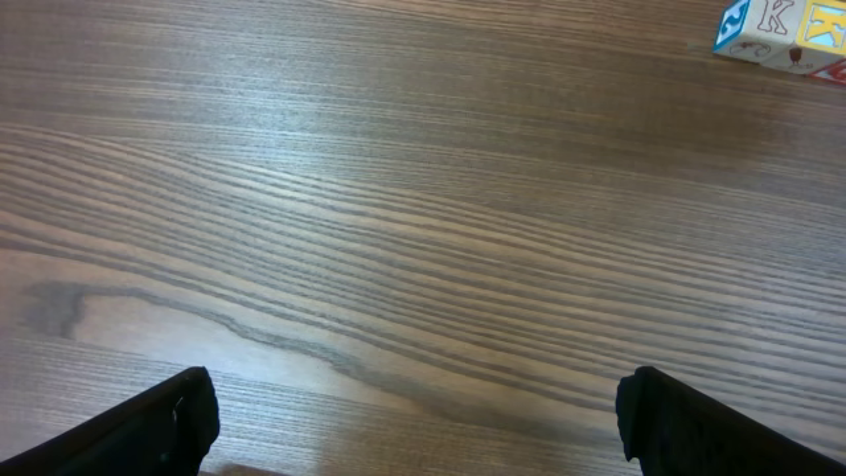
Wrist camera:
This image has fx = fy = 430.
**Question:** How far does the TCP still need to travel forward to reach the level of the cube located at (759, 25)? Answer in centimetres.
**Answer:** about 20.9 centimetres

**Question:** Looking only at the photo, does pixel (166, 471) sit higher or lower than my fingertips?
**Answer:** lower

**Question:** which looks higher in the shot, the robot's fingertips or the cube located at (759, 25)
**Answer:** the cube located at (759, 25)

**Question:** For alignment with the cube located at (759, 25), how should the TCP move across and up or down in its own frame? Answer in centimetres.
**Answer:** right 19.8 centimetres, up 7.5 centimetres

